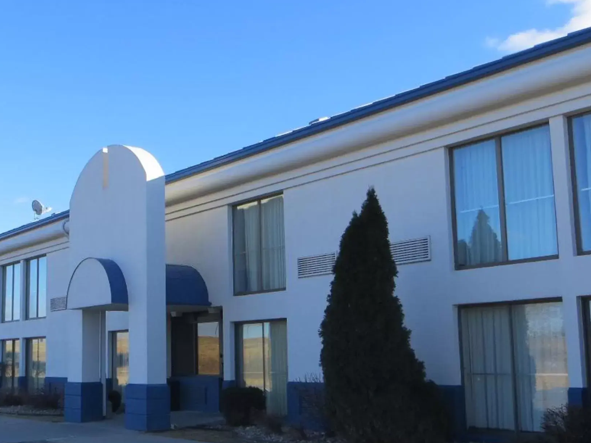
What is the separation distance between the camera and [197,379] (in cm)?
1986

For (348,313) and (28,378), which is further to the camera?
(28,378)

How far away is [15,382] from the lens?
26726mm

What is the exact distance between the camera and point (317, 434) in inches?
564

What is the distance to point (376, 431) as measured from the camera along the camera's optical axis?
12428mm

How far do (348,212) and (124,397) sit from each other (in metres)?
7.60

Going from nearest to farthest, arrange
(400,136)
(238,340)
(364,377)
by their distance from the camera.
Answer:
(364,377) → (400,136) → (238,340)

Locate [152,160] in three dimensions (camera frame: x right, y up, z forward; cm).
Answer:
(-321, 136, 1724)

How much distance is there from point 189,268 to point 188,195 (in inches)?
74.8

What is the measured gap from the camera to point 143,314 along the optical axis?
16.2 metres

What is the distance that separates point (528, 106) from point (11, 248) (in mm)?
19877

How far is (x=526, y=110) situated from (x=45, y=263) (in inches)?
697

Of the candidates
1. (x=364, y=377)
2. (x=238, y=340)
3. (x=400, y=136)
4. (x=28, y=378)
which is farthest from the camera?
(x=28, y=378)

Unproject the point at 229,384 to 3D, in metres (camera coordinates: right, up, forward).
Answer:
(-1.57, -3.86, 18.04)

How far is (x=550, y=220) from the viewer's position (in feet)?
42.2

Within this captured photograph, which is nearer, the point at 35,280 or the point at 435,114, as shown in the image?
the point at 435,114

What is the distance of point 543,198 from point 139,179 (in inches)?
332

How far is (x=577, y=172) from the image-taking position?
12577mm

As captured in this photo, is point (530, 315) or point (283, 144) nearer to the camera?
point (530, 315)

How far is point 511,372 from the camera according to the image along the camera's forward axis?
512 inches

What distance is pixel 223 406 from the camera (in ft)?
55.8

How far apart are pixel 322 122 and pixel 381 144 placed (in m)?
1.45

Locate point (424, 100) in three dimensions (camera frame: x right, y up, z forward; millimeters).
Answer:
(2295, 2161, 14403)
